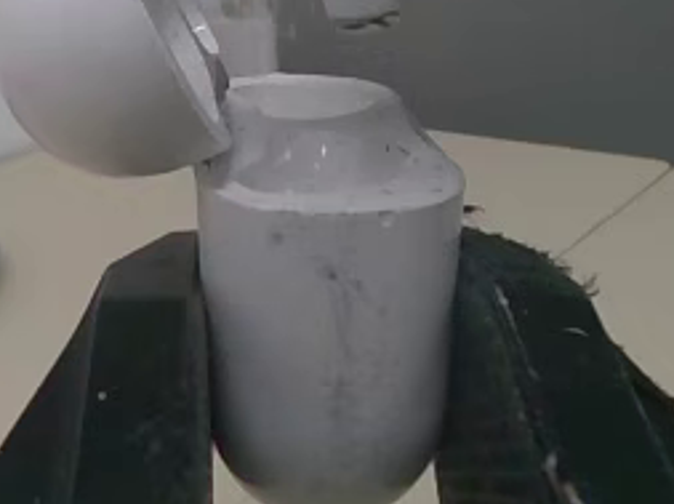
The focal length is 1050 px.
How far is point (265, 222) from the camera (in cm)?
7.7
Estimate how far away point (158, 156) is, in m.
0.079
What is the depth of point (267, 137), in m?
0.080
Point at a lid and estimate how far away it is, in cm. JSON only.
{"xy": [113, 78], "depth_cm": 7.4}
